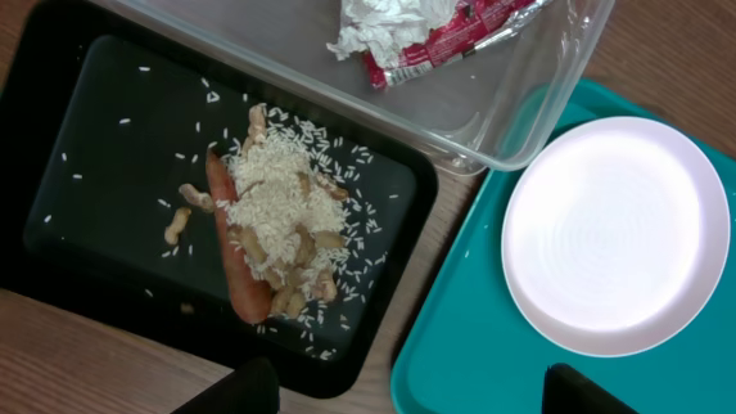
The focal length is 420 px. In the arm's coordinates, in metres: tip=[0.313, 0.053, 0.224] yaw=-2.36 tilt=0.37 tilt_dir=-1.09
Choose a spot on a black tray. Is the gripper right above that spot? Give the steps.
Black tray: pixel (84, 262)
Spot straight below the gripper: (376, 245)
Gap right in the image ≈ -0.214 m
Gap up in the image ≈ -0.012 m
Image right, in the arm's axes = (cos(yaw), sin(yaw)) = (cos(-2.36), sin(-2.36)) = (-0.710, -0.704)
Image up, in the arm's axes = (-sin(yaw), cos(yaw)) = (0.704, -0.710)
Move = gap right × image right + gap up × image up = -0.214 × (-0.710, -0.704) + (-0.012) × (0.704, -0.710) = (0.143, 0.159) m
New position = tip + move = (0.313, 0.053) + (0.143, 0.159) = (0.456, 0.212) m
Distance to move = √(0.143² + 0.159²) = 0.214 m
Lined up (within 0.02 m)? 0.214 ≥ 0.02, so no
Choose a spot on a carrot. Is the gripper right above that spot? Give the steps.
Carrot: pixel (249, 291)
Spot straight below the gripper: (376, 245)
Gap right in the image ≈ -0.089 m
Gap up in the image ≈ -0.029 m
Image right, in the arm's axes = (cos(yaw), sin(yaw)) = (cos(-2.36), sin(-2.36)) = (-0.710, -0.704)
Image up, in the arm's axes = (-sin(yaw), cos(yaw)) = (0.704, -0.710)
Move = gap right × image right + gap up × image up = -0.089 × (-0.710, -0.704) + (-0.029) × (0.704, -0.710) = (0.043, 0.083) m
New position = tip + move = (0.313, 0.053) + (0.043, 0.083) = (0.356, 0.136) m
Distance to move = √(0.043² + 0.083²) = 0.093 m
Lined up (within 0.02 m)? 0.093 ≥ 0.02, so no
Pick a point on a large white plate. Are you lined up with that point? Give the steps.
Large white plate: pixel (618, 224)
Spot straight below the gripper: (376, 245)
Gap right in the image ≈ 0.194 m
Gap up in the image ≈ 0.018 m
Image right, in the arm's axes = (cos(yaw), sin(yaw)) = (cos(-2.36), sin(-2.36)) = (-0.710, -0.704)
Image up, in the arm's axes = (-sin(yaw), cos(yaw)) = (0.704, -0.710)
Move = gap right × image right + gap up × image up = 0.194 × (-0.710, -0.704) + 0.018 × (0.704, -0.710) = (-0.125, -0.149) m
New position = tip + move = (0.313, 0.053) + (-0.125, -0.149) = (0.188, -0.096) m
Distance to move = √((-0.125)² + (-0.149)²) = 0.194 m
Lined up (within 0.02 m)? 0.194 ≥ 0.02, so no
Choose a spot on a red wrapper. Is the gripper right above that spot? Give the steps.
Red wrapper: pixel (424, 55)
Spot straight below the gripper: (376, 245)
Gap right in the image ≈ 0.031 m
Gap up in the image ≈ 0.134 m
Image right, in the arm's axes = (cos(yaw), sin(yaw)) = (cos(-2.36), sin(-2.36)) = (-0.710, -0.704)
Image up, in the arm's axes = (-sin(yaw), cos(yaw)) = (0.704, -0.710)
Move = gap right × image right + gap up × image up = 0.031 × (-0.710, -0.704) + 0.134 × (0.704, -0.710) = (0.072, -0.117) m
New position = tip + move = (0.313, 0.053) + (0.072, -0.117) = (0.385, -0.064) m
Distance to move = √(0.072² + (-0.117)²) = 0.137 m
Lined up (within 0.02 m)? 0.137 ≥ 0.02, so no
